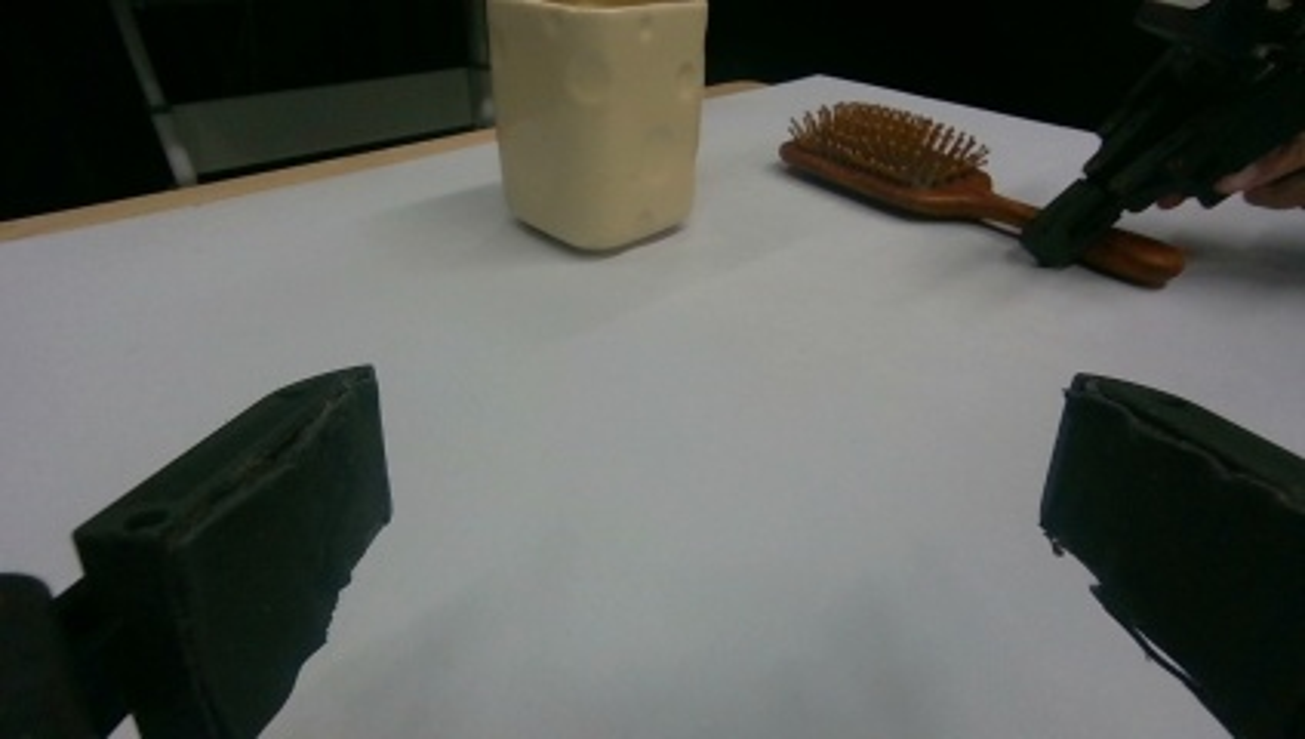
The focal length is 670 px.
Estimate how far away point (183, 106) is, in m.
1.413
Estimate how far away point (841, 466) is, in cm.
21.5
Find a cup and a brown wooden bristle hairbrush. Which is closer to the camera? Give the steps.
Cup: pixel (595, 60), depth ~ 27.9 cm
Brown wooden bristle hairbrush: pixel (866, 146), depth ~ 41.4 cm
Compare the depths: 27.9 < 41.4
Answer: cup
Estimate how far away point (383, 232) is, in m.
0.353
